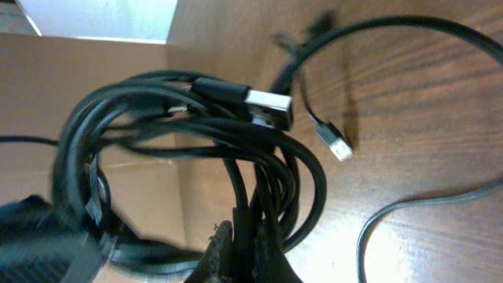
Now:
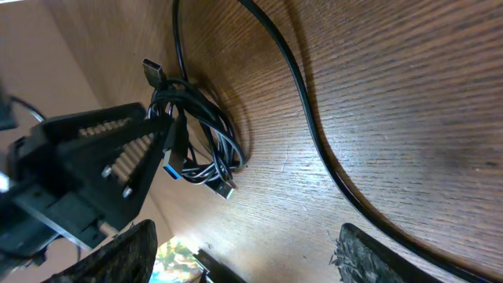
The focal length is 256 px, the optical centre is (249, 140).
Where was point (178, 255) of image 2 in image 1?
out of view
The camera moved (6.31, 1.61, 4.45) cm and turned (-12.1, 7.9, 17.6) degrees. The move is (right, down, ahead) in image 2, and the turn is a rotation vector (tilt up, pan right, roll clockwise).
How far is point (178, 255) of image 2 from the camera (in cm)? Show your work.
Same point in image 1: out of view, so can't triangulate
Estimated depth ~ 255.7 cm
